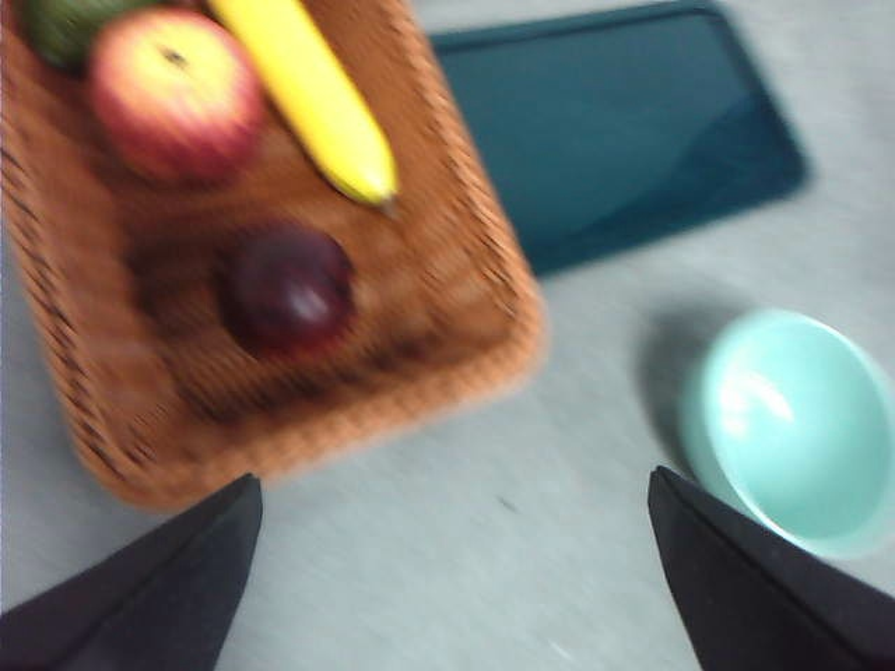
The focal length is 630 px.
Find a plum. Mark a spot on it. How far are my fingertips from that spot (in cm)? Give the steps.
Where the fingertips would meet: pixel (463, 488), depth ~ 12.3 cm
Plum: pixel (290, 290), depth ~ 25.6 cm
Forward = object depth - fingertip depth = 25.6 - 12.3 = 13.3 cm
Right of the fingertips ~ -6.9 cm
Down from the fingertips ~ -4.8 cm
Straight-line distance = sqrt(forward**2 + right**2 + down**2) = sqrt(13.3**2 + (-6.9)**2 + (-4.8)**2) = 15.7 cm
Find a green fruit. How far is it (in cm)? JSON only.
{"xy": [72, 21], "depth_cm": 27.5}
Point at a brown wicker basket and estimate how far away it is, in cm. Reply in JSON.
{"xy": [490, 336], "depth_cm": 29.8}
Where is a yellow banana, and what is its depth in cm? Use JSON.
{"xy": [306, 91], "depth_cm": 30.2}
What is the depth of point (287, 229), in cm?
26.4
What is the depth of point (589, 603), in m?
0.327
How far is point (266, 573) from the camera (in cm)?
28.9
